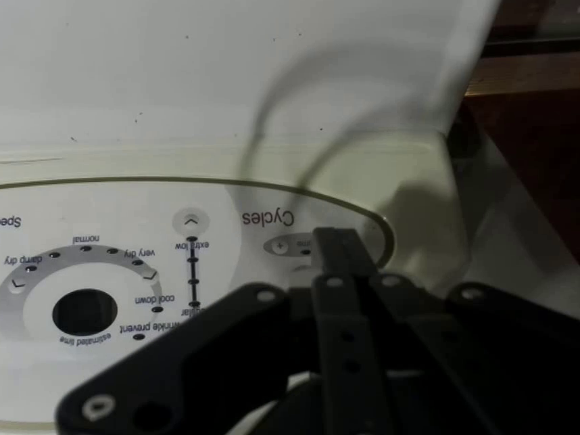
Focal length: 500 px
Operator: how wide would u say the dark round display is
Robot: Around 3 cm
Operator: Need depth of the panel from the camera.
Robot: Around 26 cm
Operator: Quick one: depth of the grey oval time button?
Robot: Around 29 cm
